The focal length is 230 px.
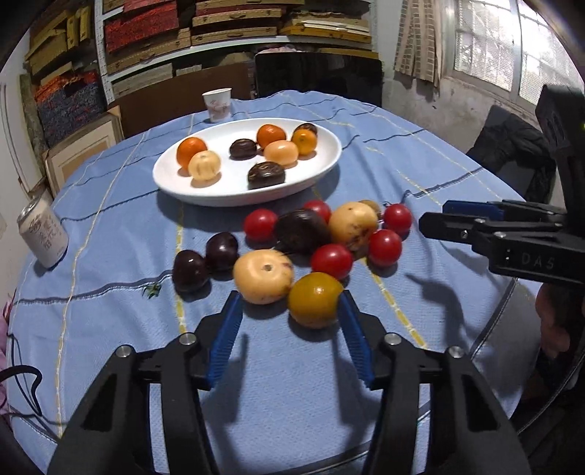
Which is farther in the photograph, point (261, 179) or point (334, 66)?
point (334, 66)

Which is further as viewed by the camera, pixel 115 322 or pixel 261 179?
pixel 261 179

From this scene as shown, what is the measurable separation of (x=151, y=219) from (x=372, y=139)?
0.387 metres

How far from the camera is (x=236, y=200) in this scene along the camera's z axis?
20.0cm

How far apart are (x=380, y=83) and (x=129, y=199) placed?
1861 millimetres

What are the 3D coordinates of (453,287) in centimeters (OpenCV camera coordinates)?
(14.2, 4.0, 15.2)

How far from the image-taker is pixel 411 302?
0.151 m

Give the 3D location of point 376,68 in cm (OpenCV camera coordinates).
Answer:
(66.6, -131.3, 123.7)

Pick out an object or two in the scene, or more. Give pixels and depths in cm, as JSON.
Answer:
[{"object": "pale yellow fruit", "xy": [263, 276], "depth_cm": 14.2}, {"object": "paper cup", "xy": [218, 104], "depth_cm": 45.7}, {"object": "white plate", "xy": [322, 172], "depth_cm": 21.8}, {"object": "orange-yellow fruit", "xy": [315, 300], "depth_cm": 12.6}]

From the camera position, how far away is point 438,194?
0.250m

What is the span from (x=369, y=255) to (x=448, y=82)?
160.2 cm

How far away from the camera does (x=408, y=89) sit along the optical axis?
122.2cm

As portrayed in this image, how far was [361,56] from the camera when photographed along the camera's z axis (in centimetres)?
115.0

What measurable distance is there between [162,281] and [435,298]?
0.229 m

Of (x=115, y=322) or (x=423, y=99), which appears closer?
(x=115, y=322)

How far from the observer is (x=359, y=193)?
0.250 meters

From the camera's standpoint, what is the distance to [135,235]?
0.215m

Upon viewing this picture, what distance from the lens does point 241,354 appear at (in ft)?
0.432
